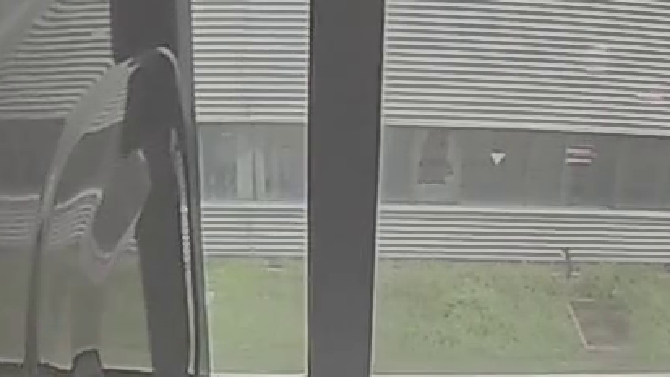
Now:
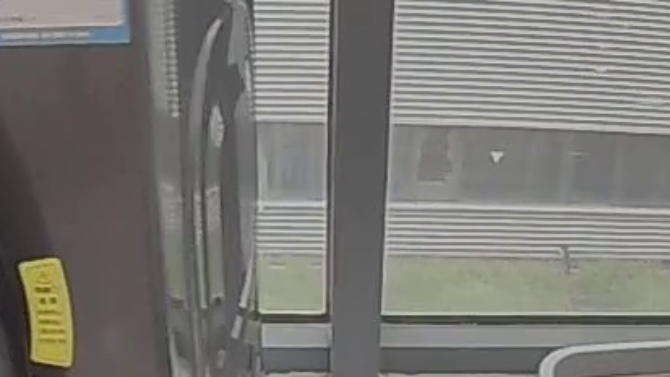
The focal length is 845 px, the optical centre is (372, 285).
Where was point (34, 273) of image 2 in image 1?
out of view
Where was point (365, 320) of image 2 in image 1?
out of view
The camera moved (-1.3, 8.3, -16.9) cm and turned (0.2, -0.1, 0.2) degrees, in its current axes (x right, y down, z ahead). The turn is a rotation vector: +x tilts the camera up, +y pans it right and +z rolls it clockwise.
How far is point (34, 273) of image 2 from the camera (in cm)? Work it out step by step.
In image 1: out of view, so can't triangulate
Estimated depth ≈ 36.0 cm
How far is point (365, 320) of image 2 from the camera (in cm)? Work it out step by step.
In image 1: out of view, so can't triangulate
Estimated depth ≈ 111.0 cm
